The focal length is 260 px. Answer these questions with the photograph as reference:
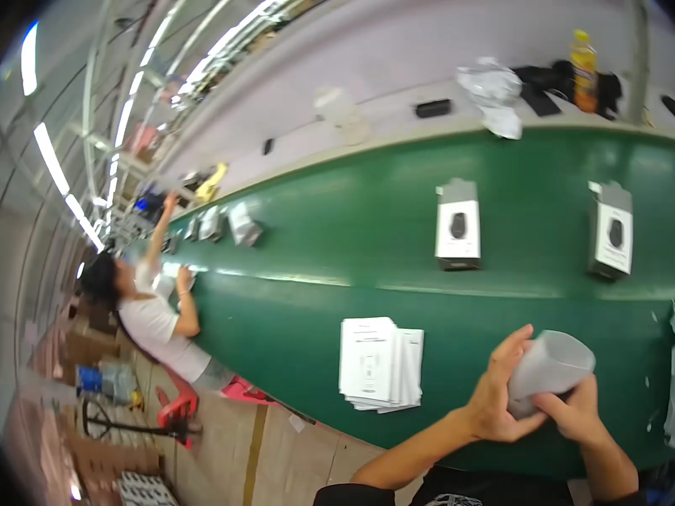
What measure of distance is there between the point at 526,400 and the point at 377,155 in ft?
2.250

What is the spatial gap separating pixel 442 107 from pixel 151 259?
5.647ft

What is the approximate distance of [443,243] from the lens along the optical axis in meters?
0.406

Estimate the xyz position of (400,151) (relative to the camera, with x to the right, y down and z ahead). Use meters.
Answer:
(0.167, -0.279, 0.654)

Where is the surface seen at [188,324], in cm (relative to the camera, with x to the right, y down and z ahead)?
(-56.6, 26.1, 83.7)

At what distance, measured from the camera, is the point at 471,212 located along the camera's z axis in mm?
406

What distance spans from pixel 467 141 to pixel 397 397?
0.567 m

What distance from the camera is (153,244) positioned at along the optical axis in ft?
4.277

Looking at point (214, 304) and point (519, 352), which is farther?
point (214, 304)

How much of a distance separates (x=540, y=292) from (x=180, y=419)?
269.7 centimetres

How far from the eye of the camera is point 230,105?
103.1cm

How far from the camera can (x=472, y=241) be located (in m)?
0.387

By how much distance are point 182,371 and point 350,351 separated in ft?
3.318

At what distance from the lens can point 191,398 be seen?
2049 mm

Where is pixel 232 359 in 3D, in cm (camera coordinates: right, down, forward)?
(-37.6, 36.9, 80.9)

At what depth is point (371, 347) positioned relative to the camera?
1.317 ft

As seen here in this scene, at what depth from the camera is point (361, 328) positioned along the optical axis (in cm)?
42.9

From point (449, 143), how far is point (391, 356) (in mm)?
505

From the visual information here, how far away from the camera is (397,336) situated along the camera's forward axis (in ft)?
1.278
